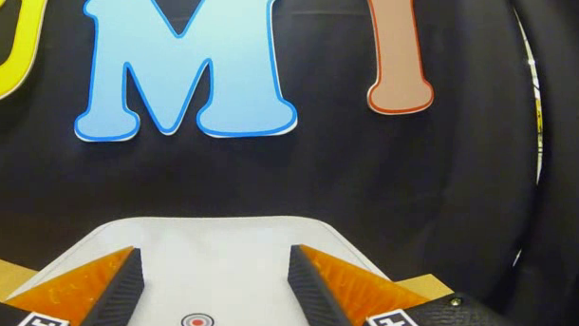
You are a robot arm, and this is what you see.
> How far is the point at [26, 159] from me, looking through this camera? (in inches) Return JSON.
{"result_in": 15.2}
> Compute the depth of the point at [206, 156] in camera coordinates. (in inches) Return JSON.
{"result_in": 16.9}
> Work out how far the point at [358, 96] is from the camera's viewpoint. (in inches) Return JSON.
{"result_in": 18.5}
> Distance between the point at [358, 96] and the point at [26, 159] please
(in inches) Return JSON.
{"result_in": 23.4}
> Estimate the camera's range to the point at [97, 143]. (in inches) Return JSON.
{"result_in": 15.8}
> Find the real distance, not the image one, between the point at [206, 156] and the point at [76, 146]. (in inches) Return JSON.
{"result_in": 8.7}
